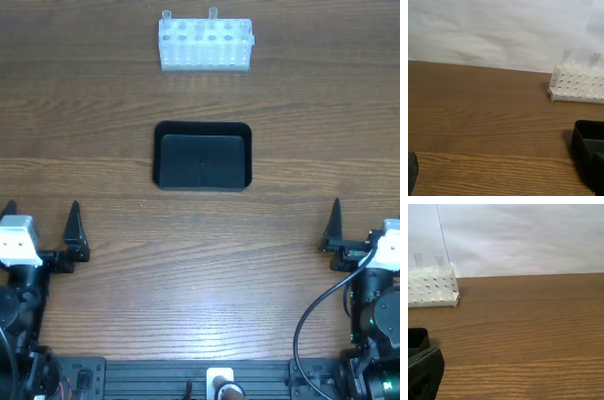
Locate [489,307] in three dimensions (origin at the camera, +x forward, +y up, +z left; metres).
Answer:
(0.461, -0.015, 0.039)

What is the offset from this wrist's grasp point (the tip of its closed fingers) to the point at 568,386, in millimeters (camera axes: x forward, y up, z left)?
(162, -98, -81)

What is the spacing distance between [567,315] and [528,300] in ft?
0.388

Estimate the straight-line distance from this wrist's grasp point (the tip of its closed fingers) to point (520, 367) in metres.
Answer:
0.216

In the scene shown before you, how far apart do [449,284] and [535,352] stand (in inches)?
10.12

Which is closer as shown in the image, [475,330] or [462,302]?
[475,330]

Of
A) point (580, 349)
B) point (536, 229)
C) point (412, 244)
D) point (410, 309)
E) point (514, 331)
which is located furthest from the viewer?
point (412, 244)

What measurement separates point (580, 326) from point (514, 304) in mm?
174

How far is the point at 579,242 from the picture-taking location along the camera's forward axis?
0.558 meters

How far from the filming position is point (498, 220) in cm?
53.9

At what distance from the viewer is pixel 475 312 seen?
44.9cm

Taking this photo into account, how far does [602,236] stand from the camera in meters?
0.544

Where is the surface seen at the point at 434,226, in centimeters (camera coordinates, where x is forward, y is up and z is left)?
(55.6, 22.3, 20.7)

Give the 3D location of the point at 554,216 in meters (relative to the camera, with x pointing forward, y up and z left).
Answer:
(0.523, 0.258, -0.147)

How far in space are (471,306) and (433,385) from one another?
382 millimetres

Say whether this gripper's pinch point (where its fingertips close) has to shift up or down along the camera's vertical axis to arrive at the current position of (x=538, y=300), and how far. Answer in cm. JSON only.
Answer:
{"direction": "up", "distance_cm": 3.4}

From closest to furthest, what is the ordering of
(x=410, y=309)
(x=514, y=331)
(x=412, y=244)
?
(x=514, y=331), (x=410, y=309), (x=412, y=244)

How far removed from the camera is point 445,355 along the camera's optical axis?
0.336m

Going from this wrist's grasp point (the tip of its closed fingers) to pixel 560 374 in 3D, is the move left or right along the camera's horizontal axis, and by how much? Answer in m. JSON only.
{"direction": "right", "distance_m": 0.074}

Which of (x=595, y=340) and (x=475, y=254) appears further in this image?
(x=475, y=254)

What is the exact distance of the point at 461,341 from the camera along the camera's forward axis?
0.363 m

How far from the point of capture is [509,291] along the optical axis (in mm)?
532

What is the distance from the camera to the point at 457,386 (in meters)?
0.279

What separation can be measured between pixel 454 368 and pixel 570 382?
190 millimetres

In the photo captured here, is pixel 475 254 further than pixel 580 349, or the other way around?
pixel 475 254

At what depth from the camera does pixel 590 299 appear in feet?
1.521

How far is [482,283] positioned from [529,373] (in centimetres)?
36.6
